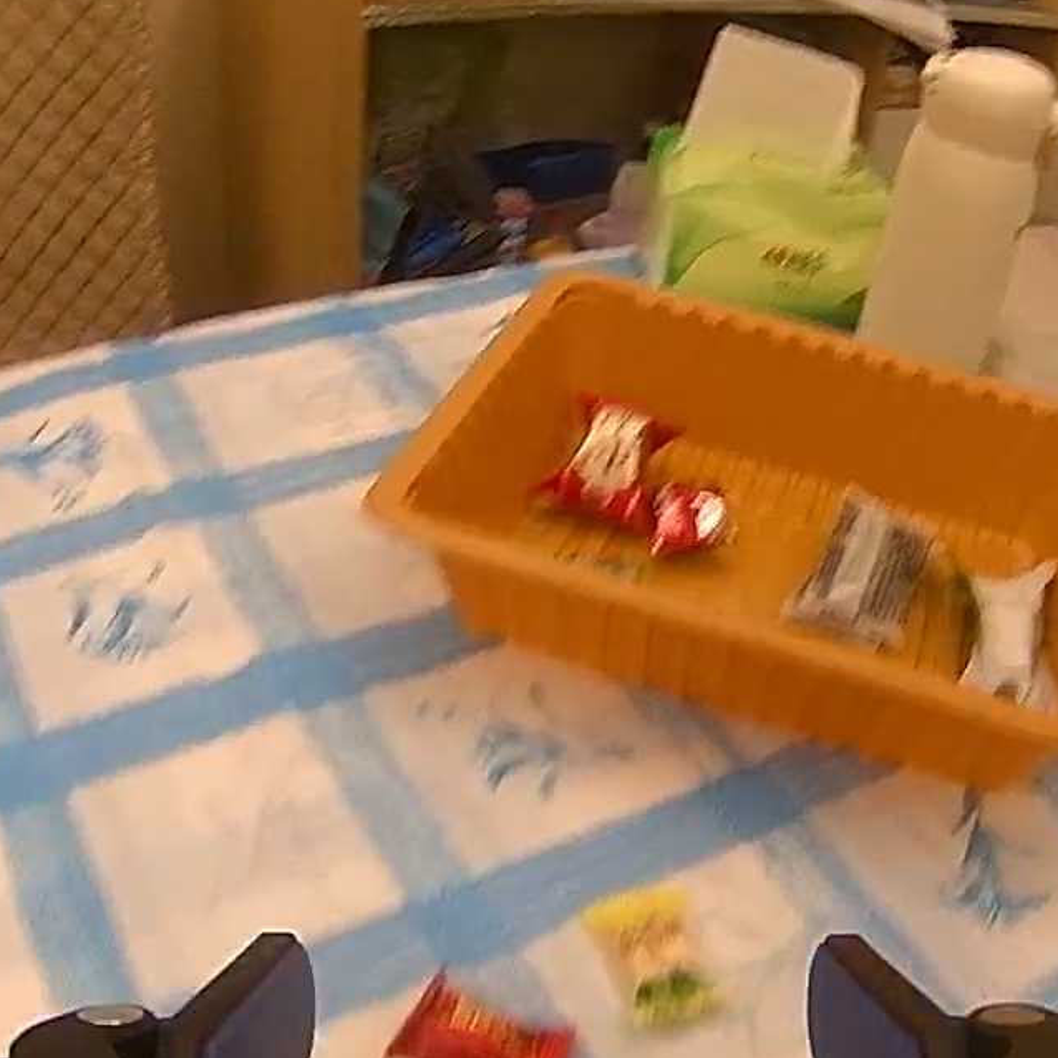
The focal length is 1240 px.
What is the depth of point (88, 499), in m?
0.50
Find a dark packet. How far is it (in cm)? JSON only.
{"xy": [864, 579], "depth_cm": 47.0}
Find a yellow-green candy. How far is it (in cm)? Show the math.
Pixel: (652, 956)
Edges: (627, 895), (677, 1025)
Apparent size = sqrt((677 - 627)^2 + (1025 - 895)^2) = 139 px
Real size: about 4.3 cm
Distance from the camera = focal length * real size / apparent size = 1240 * 4.3 / 139 = 38.4 cm
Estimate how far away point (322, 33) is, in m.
0.97
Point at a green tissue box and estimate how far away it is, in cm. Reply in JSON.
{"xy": [758, 223], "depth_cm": 61.9}
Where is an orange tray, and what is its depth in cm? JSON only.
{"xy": [758, 669], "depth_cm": 40.9}
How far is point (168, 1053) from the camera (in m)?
0.10
